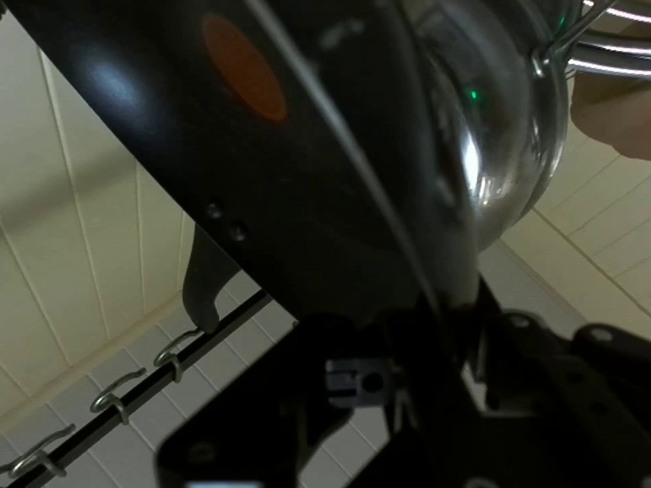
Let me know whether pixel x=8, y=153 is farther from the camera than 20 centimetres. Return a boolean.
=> true
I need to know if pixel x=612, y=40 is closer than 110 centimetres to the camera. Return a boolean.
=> true
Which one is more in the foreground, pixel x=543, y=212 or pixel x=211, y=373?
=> pixel x=211, y=373
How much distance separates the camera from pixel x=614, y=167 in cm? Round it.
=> around 119 centimetres
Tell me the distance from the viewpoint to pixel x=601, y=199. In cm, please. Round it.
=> around 126 centimetres
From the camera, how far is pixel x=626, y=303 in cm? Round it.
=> around 137 centimetres
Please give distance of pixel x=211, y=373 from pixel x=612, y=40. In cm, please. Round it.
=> around 94 centimetres
